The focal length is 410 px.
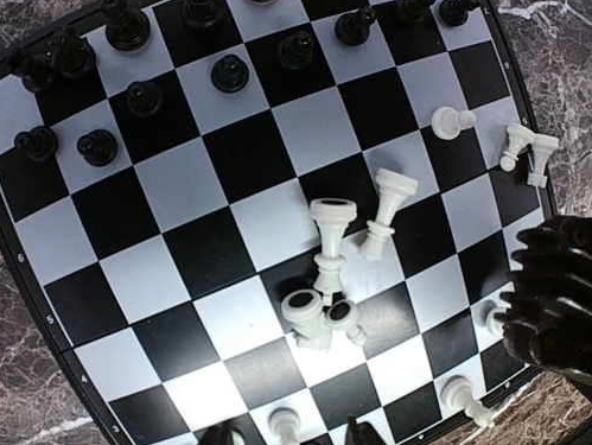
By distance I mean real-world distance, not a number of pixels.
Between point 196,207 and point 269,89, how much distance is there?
59 millimetres

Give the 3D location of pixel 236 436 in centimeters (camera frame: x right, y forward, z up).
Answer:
(-2.9, 18.3, -10.7)

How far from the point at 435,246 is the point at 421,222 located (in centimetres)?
1.5

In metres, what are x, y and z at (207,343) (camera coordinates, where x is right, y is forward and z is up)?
(-0.040, 0.177, -0.055)

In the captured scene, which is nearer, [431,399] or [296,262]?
[296,262]

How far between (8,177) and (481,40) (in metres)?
0.24

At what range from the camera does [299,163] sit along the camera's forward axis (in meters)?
0.17

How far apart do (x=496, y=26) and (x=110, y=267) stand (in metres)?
0.23

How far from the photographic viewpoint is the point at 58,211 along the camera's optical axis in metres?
0.16

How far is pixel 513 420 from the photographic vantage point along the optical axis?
24.4 cm

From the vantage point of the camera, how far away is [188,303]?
173mm

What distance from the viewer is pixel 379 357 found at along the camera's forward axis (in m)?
0.19

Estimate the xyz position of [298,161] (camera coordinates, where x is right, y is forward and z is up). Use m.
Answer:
(0.001, 0.174, 0.026)

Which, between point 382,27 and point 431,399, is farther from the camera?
point 431,399

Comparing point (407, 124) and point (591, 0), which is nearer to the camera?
point (407, 124)

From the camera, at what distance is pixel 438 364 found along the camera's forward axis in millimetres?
202

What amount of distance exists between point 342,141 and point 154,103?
8.2 centimetres

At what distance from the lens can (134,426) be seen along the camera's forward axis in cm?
17.6

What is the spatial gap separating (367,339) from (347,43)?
0.14 metres

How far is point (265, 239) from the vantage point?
0.18m

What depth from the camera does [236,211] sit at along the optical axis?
0.17 m
